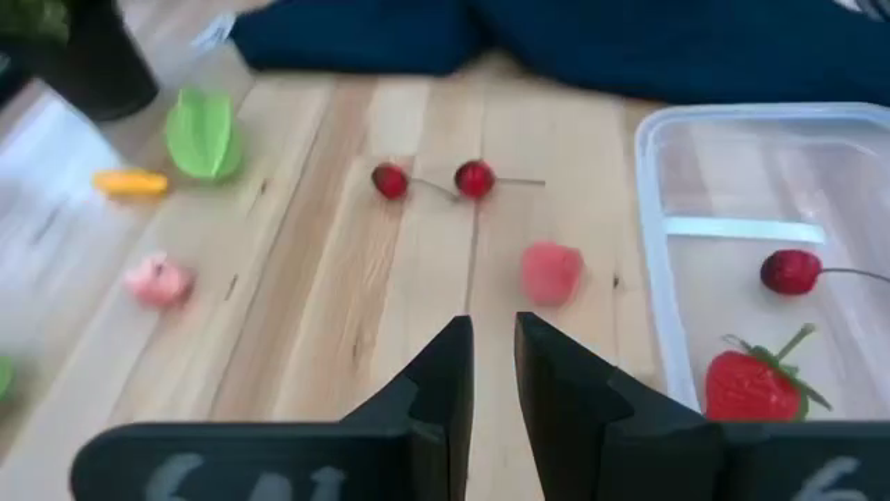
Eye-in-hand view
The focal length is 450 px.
Input: To pick up the pink berry, how wide is it across?
Output: 0.029 meters
Input: Report the depth value at the pink berry.
a) 0.221 meters
b) 0.352 meters
Output: a)
